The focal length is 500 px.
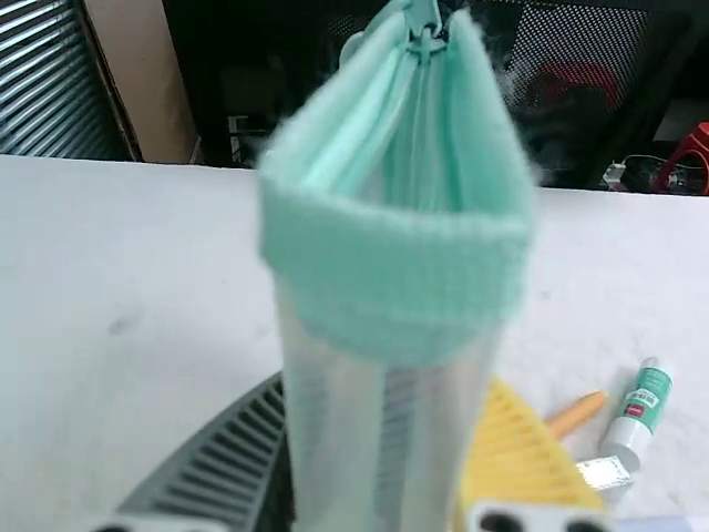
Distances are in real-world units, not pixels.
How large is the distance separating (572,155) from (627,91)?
3.94 inches

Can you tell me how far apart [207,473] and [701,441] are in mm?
292

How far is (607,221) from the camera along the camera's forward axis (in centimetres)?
43.4

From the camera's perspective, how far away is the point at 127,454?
25.6 centimetres

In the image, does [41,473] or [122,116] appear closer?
[41,473]

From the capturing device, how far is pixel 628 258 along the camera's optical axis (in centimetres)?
39.5

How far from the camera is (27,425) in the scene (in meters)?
0.267

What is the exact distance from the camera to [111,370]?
0.296 meters

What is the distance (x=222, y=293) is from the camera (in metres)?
0.350

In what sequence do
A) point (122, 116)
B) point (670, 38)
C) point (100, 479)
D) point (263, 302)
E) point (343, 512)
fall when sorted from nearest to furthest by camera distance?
point (343, 512) < point (100, 479) < point (263, 302) < point (670, 38) < point (122, 116)

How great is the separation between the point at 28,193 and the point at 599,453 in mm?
482

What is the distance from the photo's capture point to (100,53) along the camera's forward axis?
41.33 inches

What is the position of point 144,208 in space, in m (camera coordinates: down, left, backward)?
(-0.051, 0.181, -0.428)

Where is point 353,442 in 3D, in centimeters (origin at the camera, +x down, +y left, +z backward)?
(2.7, 0.0, -7.8)

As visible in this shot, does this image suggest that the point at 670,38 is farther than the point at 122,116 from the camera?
No

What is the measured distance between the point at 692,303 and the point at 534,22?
0.354 m

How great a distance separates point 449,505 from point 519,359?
0.794 ft

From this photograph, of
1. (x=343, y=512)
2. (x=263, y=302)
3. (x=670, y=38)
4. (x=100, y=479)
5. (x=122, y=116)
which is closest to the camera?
(x=343, y=512)

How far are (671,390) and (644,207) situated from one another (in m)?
0.212

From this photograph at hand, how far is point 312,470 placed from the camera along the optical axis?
85 millimetres

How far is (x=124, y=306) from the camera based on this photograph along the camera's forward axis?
0.338 meters

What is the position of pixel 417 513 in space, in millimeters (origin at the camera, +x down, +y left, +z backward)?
(40, -10, -82)

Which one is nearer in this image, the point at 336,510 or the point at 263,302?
the point at 336,510
